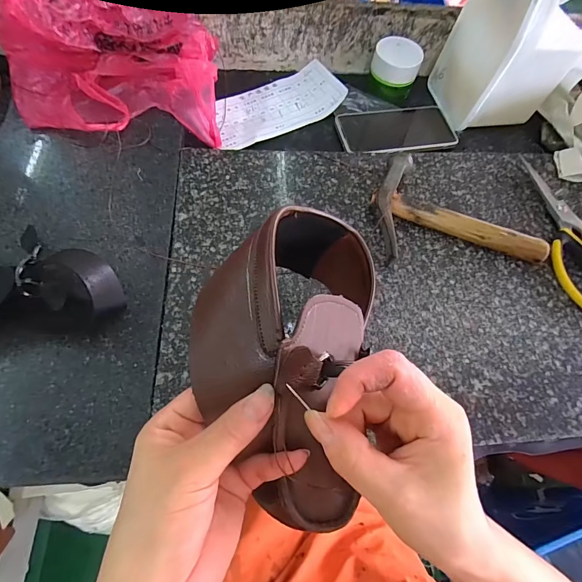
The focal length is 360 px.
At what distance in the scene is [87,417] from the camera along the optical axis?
0.995 ft

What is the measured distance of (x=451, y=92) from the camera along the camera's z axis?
1.676 feet

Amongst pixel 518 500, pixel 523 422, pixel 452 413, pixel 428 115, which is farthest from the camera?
pixel 518 500

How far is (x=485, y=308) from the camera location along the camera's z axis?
0.372 metres

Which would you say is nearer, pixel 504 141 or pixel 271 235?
pixel 271 235

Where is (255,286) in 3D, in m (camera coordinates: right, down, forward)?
(-0.022, -0.003, 0.216)

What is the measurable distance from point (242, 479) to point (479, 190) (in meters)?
0.422

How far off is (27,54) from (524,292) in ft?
2.183

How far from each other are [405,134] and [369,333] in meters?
0.402

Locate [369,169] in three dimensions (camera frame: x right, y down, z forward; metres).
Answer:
(0.098, -0.152, 0.446)

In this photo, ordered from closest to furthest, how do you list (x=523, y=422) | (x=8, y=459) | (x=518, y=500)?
1. (x=8, y=459)
2. (x=523, y=422)
3. (x=518, y=500)

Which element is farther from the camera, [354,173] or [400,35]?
[400,35]

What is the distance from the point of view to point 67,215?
1.272 feet

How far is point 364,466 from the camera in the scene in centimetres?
16.9

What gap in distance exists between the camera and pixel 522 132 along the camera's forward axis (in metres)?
0.521

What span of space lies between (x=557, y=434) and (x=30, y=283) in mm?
495

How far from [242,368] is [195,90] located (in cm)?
36.8

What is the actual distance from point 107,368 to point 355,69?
1.758ft

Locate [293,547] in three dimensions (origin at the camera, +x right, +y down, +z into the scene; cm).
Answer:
(0.3, 27.9, 39.0)

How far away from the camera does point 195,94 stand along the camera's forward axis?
1.414 ft

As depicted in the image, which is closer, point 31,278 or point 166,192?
point 31,278

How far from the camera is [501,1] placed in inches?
16.24

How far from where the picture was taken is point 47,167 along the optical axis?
0.413 metres
